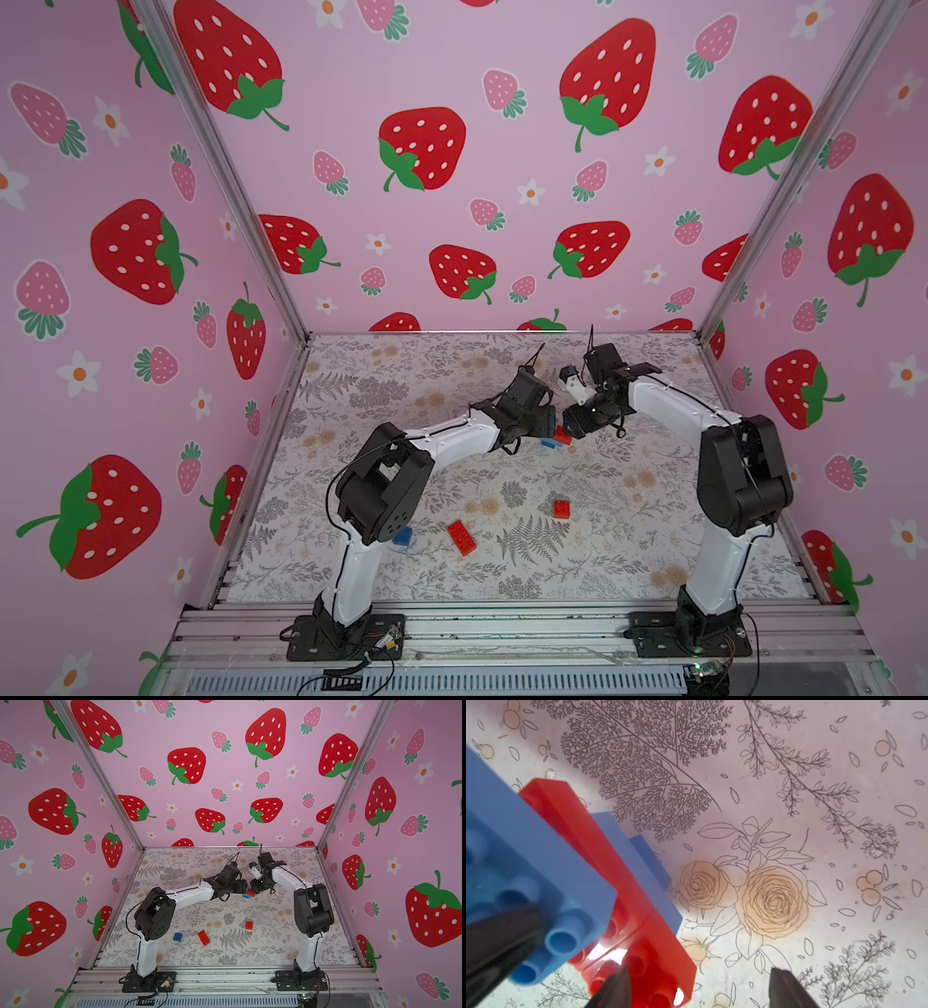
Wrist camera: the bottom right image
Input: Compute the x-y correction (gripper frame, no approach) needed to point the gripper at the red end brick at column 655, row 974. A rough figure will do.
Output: Left by 20 millimeters / up by 3 millimeters
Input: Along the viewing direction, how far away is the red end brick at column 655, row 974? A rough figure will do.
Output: About 97 millimeters
